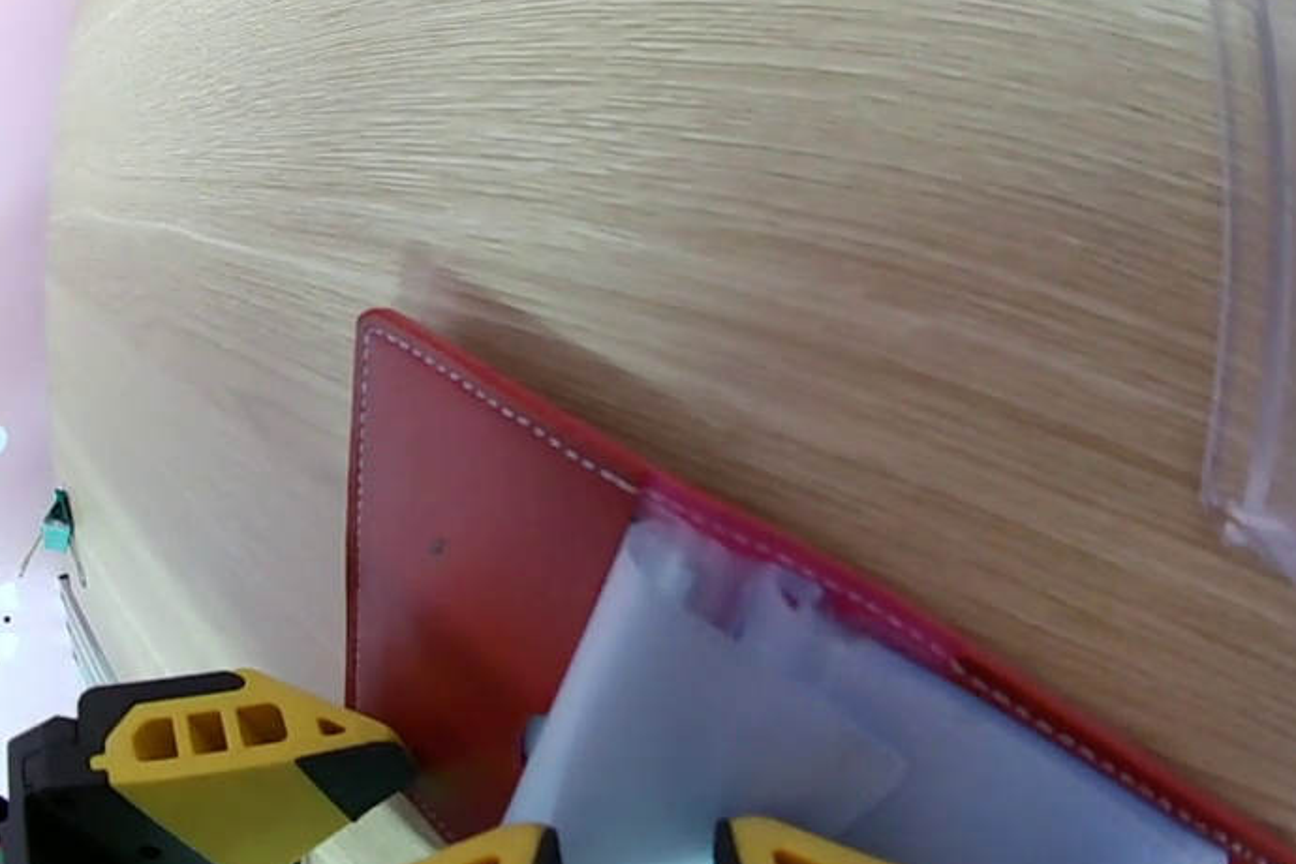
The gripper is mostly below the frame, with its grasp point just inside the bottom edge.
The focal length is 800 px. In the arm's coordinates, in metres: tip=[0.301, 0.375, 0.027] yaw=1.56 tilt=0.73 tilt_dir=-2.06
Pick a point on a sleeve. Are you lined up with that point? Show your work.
Sleeve: pixel (695, 756)
Going straight down, the gripper lands at: (687, 819)
Offset right in the picture ≈ 0.000 m
Offset up in the picture ≈ 0.010 m
Picture right, in the arm's axes = (cos(yaw), sin(yaw)) = (cos(1.56), sin(1.56)) = (0.011, 1.000)
Picture up, in the arm's axes = (-sin(yaw), cos(yaw)) = (-1.000, 0.011)
Move = offset right * picture right + offset up * picture up = 0.000 * (0.011, 1.000) + 0.010 * (-1.000, 0.011) = (-0.010, 0.000) m
New position = tip + move = (0.301, 0.375) + (-0.010, 0.000) = (0.291, 0.375) m
Distance to move = sqrt((-0.010)^2 + 0.000^2) = 0.010 m
Lined up (within 0.02 m)? 0.010 < 0.02, so yes
